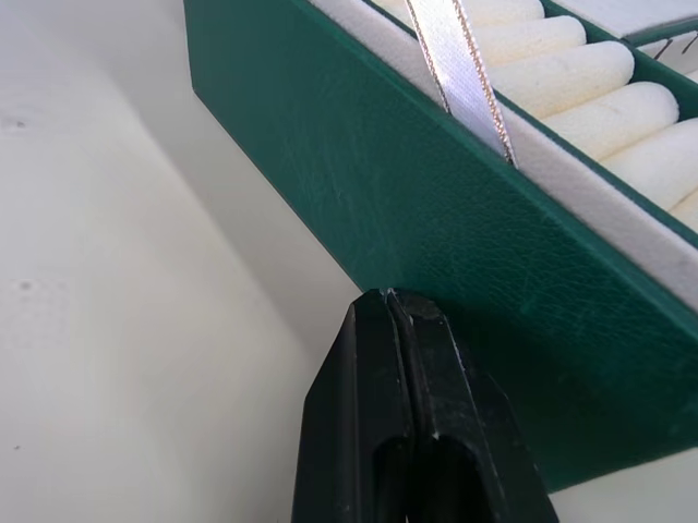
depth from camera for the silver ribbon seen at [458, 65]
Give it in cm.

Approximately 6.8 cm

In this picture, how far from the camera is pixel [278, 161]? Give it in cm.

Approximately 12.0 cm

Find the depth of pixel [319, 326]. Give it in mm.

Approximately 105 mm

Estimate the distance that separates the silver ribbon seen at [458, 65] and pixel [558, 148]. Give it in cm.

Approximately 2.0 cm

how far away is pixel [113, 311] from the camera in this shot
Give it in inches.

Approximately 3.9 in

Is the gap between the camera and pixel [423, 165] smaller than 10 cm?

Yes

